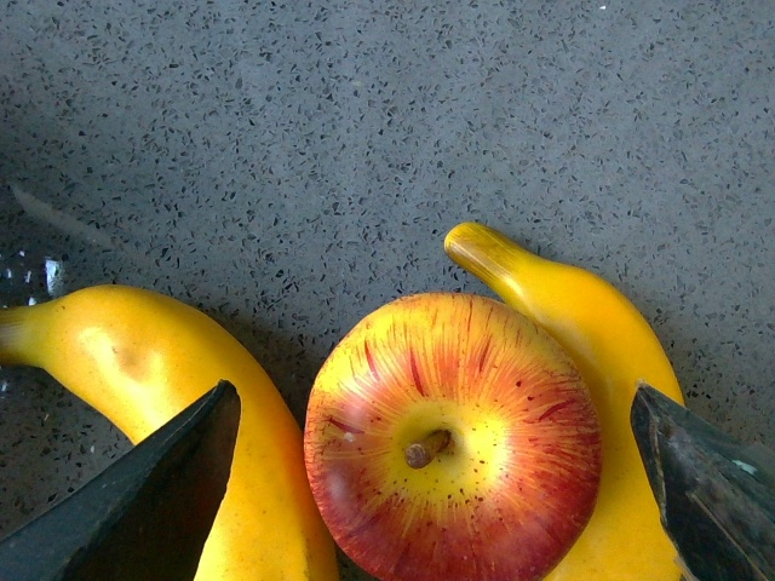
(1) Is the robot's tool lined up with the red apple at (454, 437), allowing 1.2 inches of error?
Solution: Yes.
